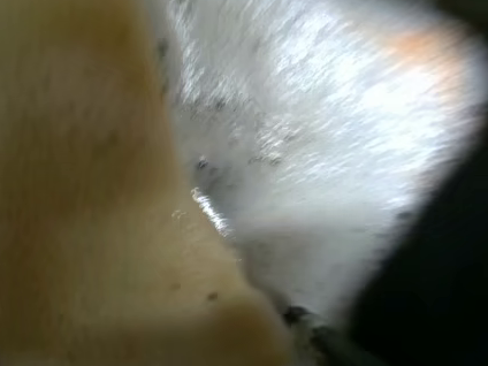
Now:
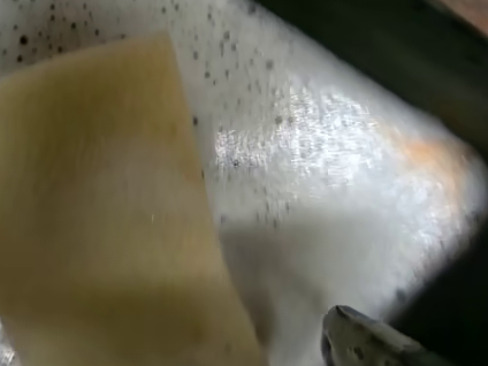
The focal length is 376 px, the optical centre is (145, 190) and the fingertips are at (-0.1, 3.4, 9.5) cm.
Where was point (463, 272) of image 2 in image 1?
[475, 174]
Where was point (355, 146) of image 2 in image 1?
[334, 53]
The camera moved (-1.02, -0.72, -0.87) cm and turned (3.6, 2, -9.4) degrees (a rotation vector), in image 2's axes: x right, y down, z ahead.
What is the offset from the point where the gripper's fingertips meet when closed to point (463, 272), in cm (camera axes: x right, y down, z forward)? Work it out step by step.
In image 1: (475, 174)
Lens distortion: small
Corrected for the turn = (475, 174) rotated by (-3.6, -2, 9.4) degrees = (450, 249)
Parallax in y = 249 - 272 = -23 px
Pixels from centre = 249 - 190 = 59 px
Depth = (focal length · move down - pixels from centre · move ahead) / parallax = (376 · (-0.72) - 59 · (-0.87)) / (-23) = (-270.72 - (-51.33)) / (-23) = -219.39 / (-23) = 9.5 cm
Right of the camera = (x - centre x) · depth / focal length = (463 - 145) · 9.5 / 376 = 8.0 cm
Down from the camera = (y - centre y) · depth / focal length = (272 - 190) · 9.5 / 376 = 2.1 cm
From the fingertips = (right, down, depth) - fingertips = (8.0, 2.1, 9.5) - (-0.1, 3.4, 9.5) = (8.1, -1.3, 0.0) cm
Would the fingertips close on that exact spot? no
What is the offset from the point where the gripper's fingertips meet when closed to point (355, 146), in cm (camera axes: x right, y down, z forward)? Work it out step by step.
In image 1: (334, 53)
Lens distortion: small
Corrected for the turn = (334, 53) rotated by (-3.6, -2, 9.4) degrees = (332, 111)
Parallax in y = 111 - 146 = -35 px
Pixels from centre = 111 - 190 = -79 px
Depth = (focal length · move down - pixels from centre · move ahead) / parallax = (376 · (-0.72) - (-79) · (-0.87)) / (-35) = (-270.72 - 68.73) / (-35) = -339.45 / (-35) = 9.7 cm
Right of the camera = (x - centre x) · depth / focal length = (355 - 145) · 9.7 / 376 = 5.4 cm
Down from the camera = (y - centre y) · depth / focal length = (146 - 190) · 9.7 / 376 = -1.1 cm
From the fingertips = (right, down, depth) - fingertips = (5.4, -1.1, 9.7) - (-0.1, 3.4, 9.5) = (5.5, -4.5, 0.2) cm
Would the fingertips close on that exact spot? no
